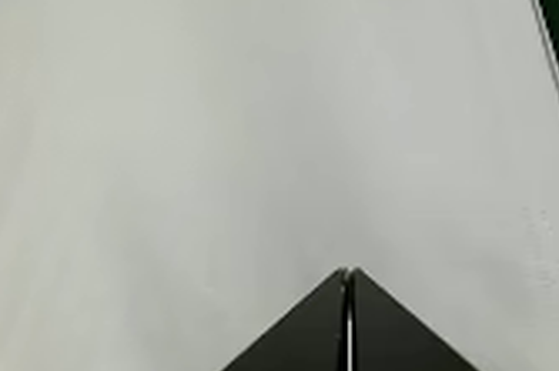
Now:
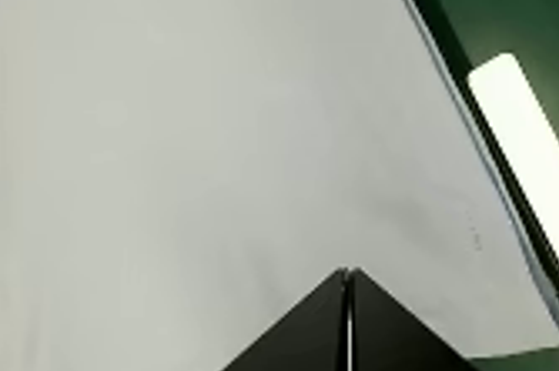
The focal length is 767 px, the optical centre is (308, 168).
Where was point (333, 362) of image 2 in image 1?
on the gripper
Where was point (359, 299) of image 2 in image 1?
on the gripper
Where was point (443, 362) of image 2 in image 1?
on the gripper
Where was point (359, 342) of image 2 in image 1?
on the gripper
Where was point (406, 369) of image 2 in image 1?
on the gripper
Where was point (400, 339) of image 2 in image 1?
on the gripper
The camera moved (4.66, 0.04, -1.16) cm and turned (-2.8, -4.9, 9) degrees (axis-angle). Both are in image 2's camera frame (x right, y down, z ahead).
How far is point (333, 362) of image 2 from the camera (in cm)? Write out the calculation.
In image 1: it moves with the camera, so can't triangulate
Estimated depth ≈ 13.2 cm
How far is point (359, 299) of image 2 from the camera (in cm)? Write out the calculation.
In image 1: it moves with the camera, so can't triangulate
Estimated depth ≈ 14.9 cm
